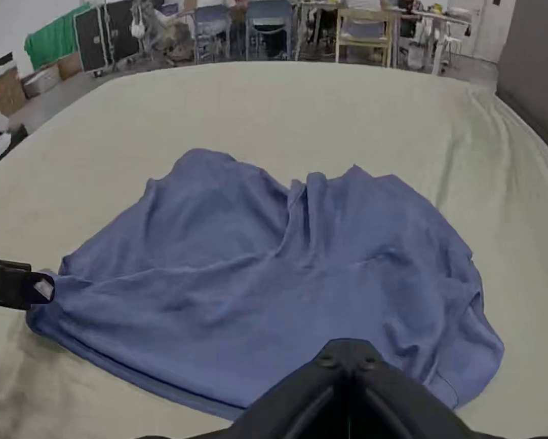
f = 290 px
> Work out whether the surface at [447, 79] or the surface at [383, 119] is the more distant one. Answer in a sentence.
My answer is the surface at [447, 79].
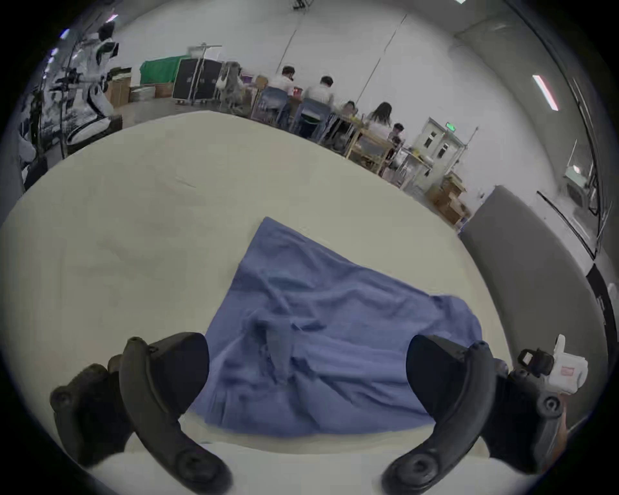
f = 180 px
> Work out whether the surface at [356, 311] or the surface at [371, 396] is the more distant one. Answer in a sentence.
My answer is the surface at [356, 311].
